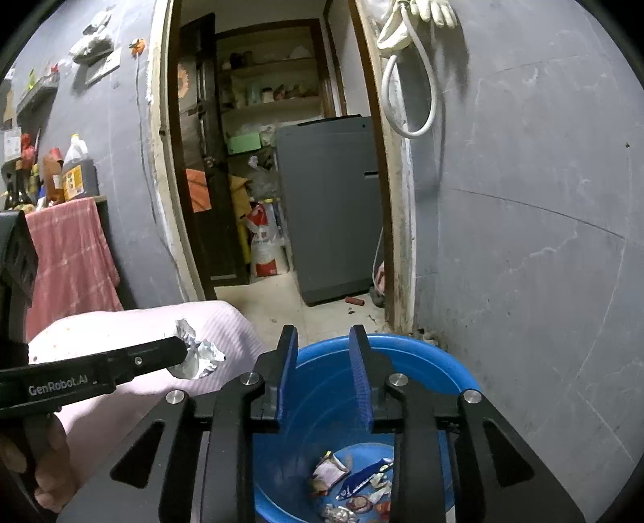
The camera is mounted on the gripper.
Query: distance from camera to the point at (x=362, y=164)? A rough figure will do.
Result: around 101 centimetres
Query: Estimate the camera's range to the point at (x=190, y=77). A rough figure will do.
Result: around 107 centimetres
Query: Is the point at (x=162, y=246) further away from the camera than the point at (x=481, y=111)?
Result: yes
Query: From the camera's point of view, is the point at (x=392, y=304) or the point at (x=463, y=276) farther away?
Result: the point at (x=392, y=304)
